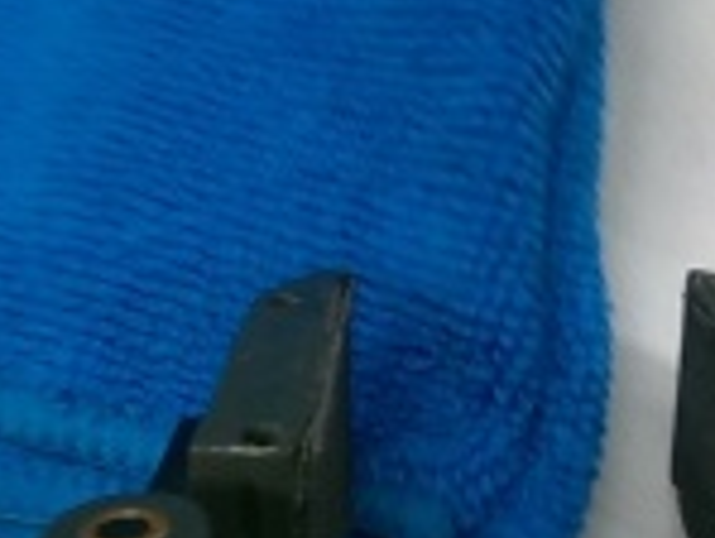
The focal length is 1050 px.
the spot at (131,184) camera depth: 13 cm
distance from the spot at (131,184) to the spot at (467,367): 5 cm
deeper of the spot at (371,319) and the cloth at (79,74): the cloth at (79,74)
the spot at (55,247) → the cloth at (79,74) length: 3 cm
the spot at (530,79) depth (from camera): 12 cm
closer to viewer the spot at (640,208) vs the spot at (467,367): the spot at (467,367)
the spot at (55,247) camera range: 13 cm
